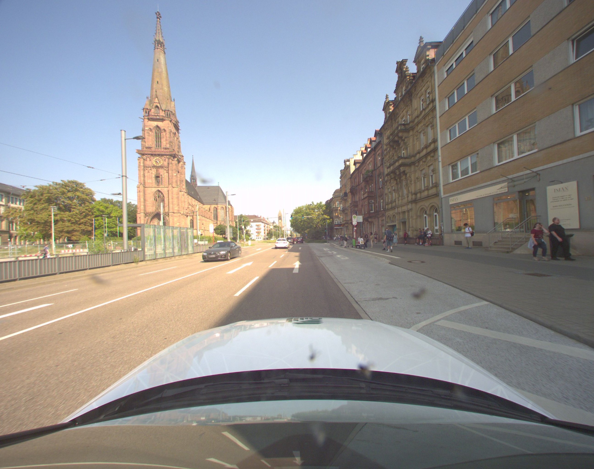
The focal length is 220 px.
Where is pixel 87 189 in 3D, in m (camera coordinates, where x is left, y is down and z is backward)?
(61.80, -12.34, -64.21)

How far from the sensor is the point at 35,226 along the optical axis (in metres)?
52.6

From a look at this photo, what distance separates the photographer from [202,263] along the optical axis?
15041 mm

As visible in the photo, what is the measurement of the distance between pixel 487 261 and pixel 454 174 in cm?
1238

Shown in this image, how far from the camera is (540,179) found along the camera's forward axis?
39.1 feet

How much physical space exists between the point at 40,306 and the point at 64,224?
7136cm

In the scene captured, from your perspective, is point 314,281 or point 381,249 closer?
point 314,281

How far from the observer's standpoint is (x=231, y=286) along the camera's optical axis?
701 cm

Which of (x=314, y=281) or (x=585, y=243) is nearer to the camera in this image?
(x=314, y=281)

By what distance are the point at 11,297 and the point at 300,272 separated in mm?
9523

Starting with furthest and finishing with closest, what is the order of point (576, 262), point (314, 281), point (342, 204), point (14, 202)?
point (14, 202)
point (342, 204)
point (576, 262)
point (314, 281)

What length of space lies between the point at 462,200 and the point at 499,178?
3.53 m

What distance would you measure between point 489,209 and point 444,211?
4784mm

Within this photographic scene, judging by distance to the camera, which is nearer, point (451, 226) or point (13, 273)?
point (13, 273)

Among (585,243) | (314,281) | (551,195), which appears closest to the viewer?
(314,281)

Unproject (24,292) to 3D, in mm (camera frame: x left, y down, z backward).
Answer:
(9685, 2040, -7768)

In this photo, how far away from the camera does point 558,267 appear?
308 inches

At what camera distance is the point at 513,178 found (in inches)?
531

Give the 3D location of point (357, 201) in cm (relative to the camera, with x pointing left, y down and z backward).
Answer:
(-1253, -691, -4908)

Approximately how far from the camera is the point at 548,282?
569 cm

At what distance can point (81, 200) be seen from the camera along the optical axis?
196ft

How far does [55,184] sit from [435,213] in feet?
275

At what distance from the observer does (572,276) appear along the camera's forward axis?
632 cm
